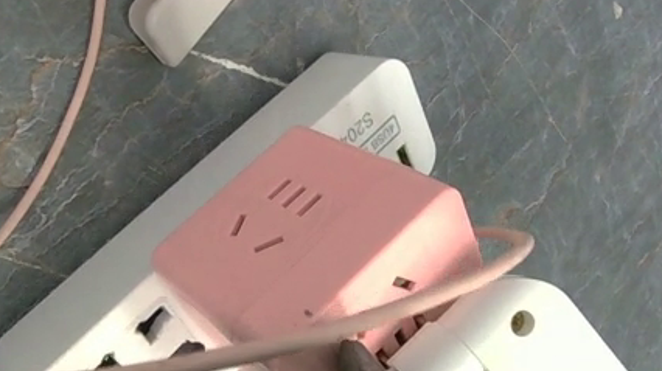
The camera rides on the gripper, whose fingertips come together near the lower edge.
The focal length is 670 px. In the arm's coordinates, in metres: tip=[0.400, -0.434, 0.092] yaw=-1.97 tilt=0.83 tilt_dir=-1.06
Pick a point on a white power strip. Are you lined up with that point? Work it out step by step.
White power strip: at (112, 318)
Where the gripper would land, going straight down: (267, 354)
Error right in the picture ≈ -0.016 m
Error up in the picture ≈ -0.003 m
Picture right, in the arm's axes = (cos(yaw), sin(yaw)) = (cos(-1.97), sin(-1.97)) = (-0.389, -0.921)
Picture up, in the arm's axes = (-sin(yaw), cos(yaw)) = (0.921, -0.389)
Move = error right × picture right + error up × picture up = -0.016 × (-0.389, -0.921) + (-0.003) × (0.921, -0.389) = (0.003, 0.016) m
Target = tip + move = (0.400, -0.434) + (0.003, 0.016) = (0.403, -0.418) m
Length of the move = √(0.003² + 0.016²) = 0.016 m
Lined up (within 0.02 m)? 0.016 < 0.02, so yes
